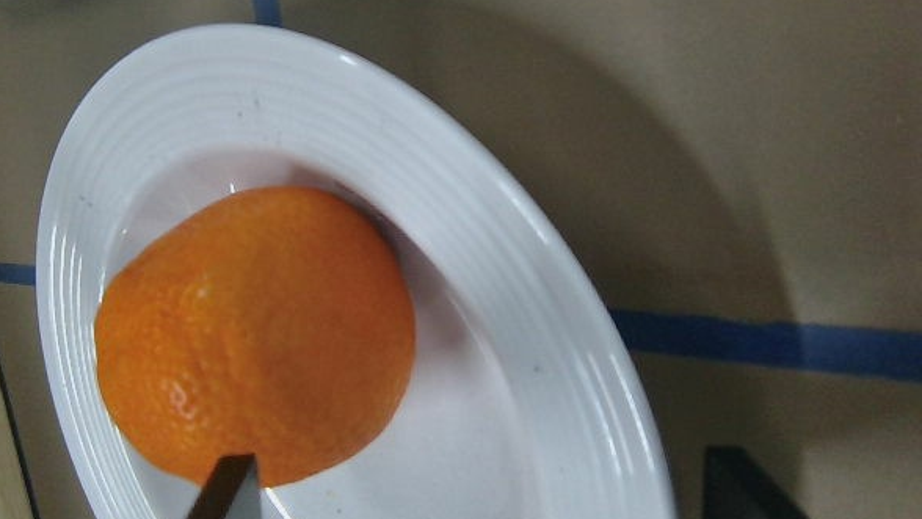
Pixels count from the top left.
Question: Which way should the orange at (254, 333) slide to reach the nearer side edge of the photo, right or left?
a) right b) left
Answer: b) left

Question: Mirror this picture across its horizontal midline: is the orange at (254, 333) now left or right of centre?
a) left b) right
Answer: a) left

